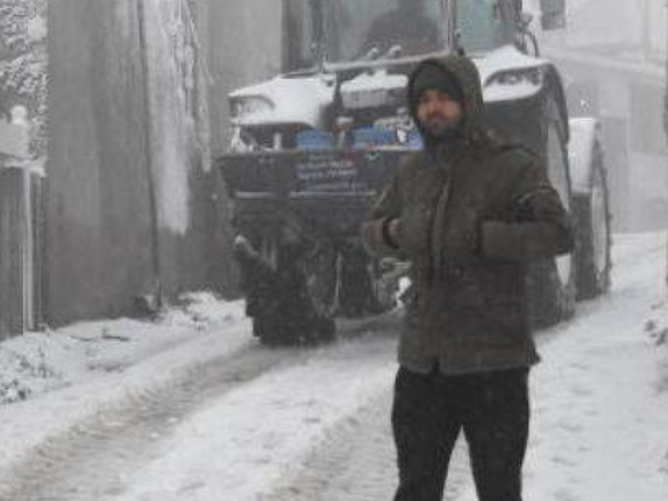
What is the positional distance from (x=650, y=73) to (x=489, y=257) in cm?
3366

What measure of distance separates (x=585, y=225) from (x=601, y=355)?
3.32m

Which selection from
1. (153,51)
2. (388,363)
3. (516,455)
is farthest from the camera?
(153,51)

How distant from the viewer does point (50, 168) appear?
1274 cm

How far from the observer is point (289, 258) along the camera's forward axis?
417 inches

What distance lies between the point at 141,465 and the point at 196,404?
1.50 m

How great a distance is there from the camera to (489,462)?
13.0 ft

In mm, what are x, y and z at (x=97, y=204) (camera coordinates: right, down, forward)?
(-2222, -432, 13722)

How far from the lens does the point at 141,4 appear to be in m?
15.1

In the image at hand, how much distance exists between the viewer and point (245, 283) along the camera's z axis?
10.6m

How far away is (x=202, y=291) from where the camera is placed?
52.6 feet

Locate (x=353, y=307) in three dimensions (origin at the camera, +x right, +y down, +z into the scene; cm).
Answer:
(16, 45, 1149)

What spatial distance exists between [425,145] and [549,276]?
6237 millimetres

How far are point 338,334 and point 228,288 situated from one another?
5.24 metres

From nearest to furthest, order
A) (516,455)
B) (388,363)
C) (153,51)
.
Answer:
(516,455), (388,363), (153,51)

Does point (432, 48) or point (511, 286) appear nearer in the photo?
point (511, 286)

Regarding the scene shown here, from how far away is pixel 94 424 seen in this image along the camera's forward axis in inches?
306

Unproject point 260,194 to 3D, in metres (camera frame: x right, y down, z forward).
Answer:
(-0.51, -0.38, 10.03)

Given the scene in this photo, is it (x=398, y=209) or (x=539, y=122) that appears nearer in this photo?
(x=398, y=209)

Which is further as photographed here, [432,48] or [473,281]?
[432,48]

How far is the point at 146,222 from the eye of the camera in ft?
48.4

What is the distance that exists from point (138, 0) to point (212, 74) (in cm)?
329

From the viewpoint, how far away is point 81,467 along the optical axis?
6834 millimetres
